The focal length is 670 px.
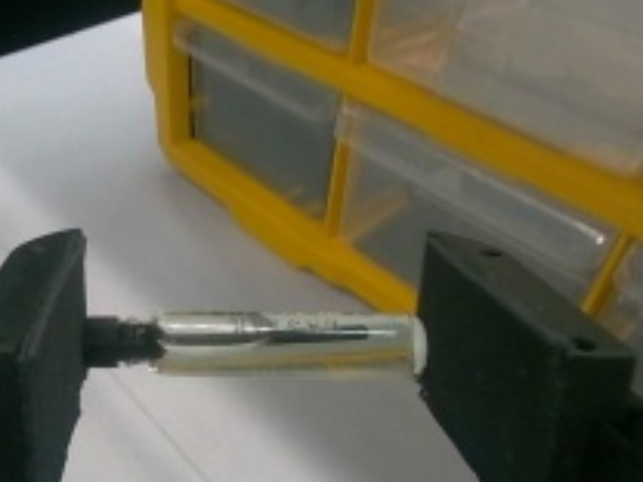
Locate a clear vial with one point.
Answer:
[279,344]

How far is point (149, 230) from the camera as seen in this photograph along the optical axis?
1.243 ft

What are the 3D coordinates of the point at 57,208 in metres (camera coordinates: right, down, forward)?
(-0.158, -0.020, 0.382)

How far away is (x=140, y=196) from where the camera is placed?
0.400 metres

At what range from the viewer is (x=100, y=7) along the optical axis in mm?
1379

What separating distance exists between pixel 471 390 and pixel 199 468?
8.22 inches

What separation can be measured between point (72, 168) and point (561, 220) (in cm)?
29.3

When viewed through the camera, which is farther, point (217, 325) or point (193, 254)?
point (193, 254)

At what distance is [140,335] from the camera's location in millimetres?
82

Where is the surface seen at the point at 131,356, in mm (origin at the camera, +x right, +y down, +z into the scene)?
(-24, 15, 83)

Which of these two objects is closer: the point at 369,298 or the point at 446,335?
the point at 446,335

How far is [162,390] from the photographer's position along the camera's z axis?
0.975 feet

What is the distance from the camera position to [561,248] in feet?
0.827

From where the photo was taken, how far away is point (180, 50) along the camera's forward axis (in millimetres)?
366

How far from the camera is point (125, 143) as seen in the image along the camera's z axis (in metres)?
0.440

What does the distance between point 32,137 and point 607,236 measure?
1.159 ft

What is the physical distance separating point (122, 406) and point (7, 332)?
0.784 feet

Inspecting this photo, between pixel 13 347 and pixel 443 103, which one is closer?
pixel 13 347
